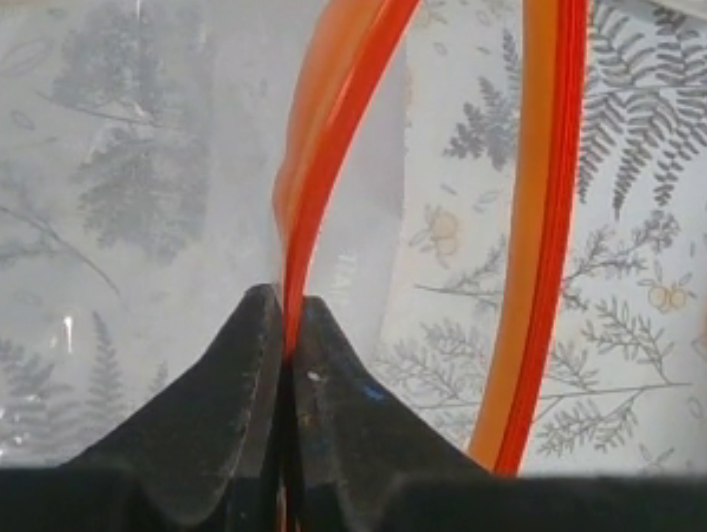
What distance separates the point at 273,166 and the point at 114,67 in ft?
0.214

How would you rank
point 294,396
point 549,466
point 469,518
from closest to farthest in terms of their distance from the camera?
1. point 469,518
2. point 294,396
3. point 549,466

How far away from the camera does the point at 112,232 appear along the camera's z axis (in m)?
0.312

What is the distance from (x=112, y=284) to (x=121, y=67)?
74mm

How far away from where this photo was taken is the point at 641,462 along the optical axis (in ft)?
1.335

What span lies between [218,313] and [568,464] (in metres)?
0.163

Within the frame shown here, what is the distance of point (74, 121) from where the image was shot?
30.2 cm

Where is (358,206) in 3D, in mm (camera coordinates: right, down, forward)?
(1, -22, 344)

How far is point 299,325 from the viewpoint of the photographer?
0.410 ft

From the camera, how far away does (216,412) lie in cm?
9.3

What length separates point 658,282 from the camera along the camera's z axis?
0.397m

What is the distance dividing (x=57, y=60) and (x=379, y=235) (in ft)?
0.430

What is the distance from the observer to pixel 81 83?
301mm

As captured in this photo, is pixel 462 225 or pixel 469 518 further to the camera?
pixel 462 225

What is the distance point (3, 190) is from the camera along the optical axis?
0.975 ft

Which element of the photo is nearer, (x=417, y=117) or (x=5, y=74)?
(x=5, y=74)

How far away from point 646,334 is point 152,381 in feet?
0.679

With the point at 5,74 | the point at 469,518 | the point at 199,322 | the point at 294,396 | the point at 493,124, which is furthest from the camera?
the point at 493,124

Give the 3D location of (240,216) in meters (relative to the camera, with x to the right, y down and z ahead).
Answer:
(-0.040, -0.018, 0.328)

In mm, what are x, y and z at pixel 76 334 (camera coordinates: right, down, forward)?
(-94, 23, 313)

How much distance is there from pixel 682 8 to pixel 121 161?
0.227 m

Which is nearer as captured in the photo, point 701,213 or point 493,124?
point 493,124

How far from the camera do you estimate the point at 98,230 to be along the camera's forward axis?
310 millimetres
